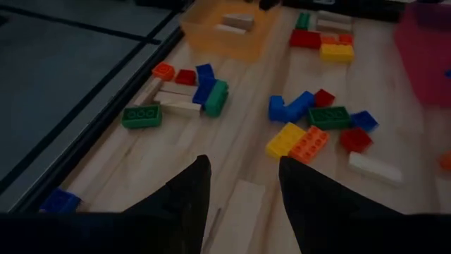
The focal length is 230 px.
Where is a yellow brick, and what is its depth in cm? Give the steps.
Location: (282, 142)
Endpoints: (277, 134), (291, 147)
Apparent size = √((291 - 277)² + (147 - 134)²) = 19 px
Real size ≈ 2.9 cm
Depth = focal length · real size / apparent size = 230 · 2.9 / 19 = 35.1 cm
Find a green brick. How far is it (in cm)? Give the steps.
Location: (139, 116)
Endpoints: (122, 119), (161, 114)
Apparent size = √((161 - 122)² + (119 - 114)²) = 39 px
Real size ≈ 7.0 cm
Depth = focal length · real size / apparent size = 230 · 7.0 / 39 = 41.3 cm
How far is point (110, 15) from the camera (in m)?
2.27
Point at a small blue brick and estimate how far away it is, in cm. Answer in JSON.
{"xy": [362, 119], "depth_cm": 37.3}
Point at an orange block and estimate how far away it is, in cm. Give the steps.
Location: (304, 151)
Endpoints: (301, 138), (317, 152)
Apparent size = √((317 - 301)² + (152 - 138)²) = 21 px
Real size ≈ 3.1 cm
Depth = focal length · real size / apparent size = 230 · 3.1 / 21 = 34.0 cm
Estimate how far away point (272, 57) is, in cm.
51.0
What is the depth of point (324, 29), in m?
0.56
